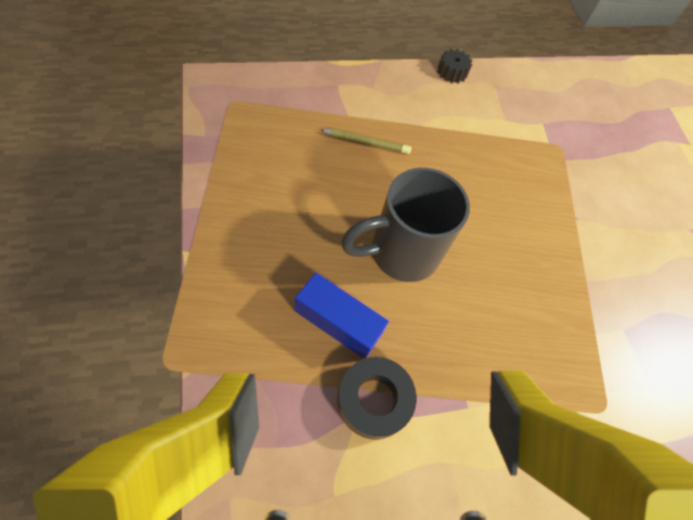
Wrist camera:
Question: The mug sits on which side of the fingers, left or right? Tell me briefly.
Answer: Should be right.

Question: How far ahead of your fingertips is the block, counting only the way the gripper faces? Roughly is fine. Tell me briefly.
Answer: 24cm more.

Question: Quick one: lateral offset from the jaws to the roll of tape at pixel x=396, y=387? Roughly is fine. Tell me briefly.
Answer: Estimate: 2cm right.

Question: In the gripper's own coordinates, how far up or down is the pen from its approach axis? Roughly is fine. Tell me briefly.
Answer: A correction of 8cm up.

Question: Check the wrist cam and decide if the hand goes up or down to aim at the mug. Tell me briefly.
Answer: Looks like up.

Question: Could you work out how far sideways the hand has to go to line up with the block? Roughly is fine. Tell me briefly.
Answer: 2cm left, approximately.

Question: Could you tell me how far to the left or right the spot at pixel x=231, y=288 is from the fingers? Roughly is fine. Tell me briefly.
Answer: Just about 12cm left.

